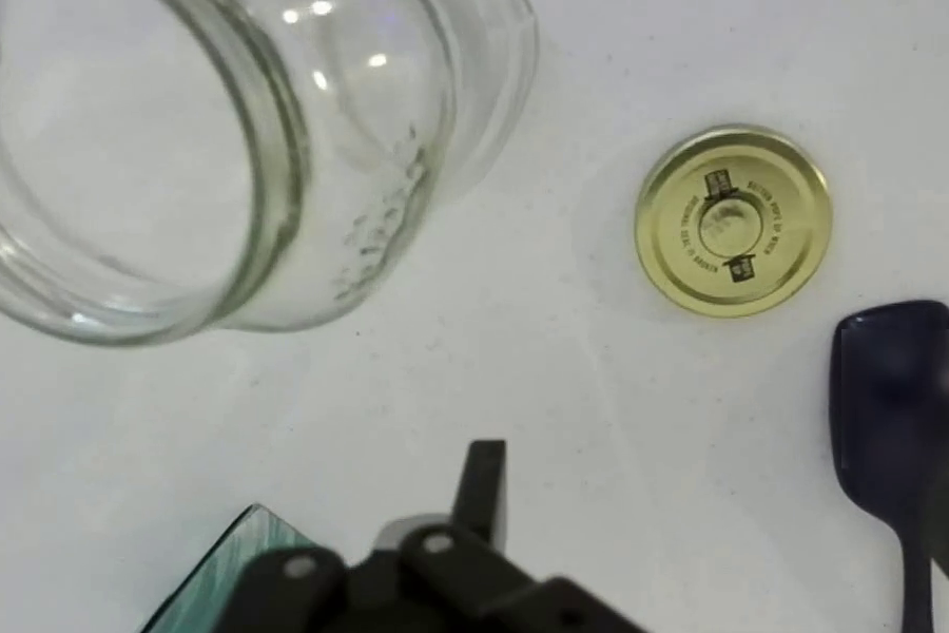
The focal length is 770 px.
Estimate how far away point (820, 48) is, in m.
0.244
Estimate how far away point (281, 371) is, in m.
0.321
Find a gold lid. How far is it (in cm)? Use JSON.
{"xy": [732, 207], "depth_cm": 26.1}
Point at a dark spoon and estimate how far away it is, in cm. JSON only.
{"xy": [905, 420], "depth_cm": 27.9}
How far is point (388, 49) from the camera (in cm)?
25.6
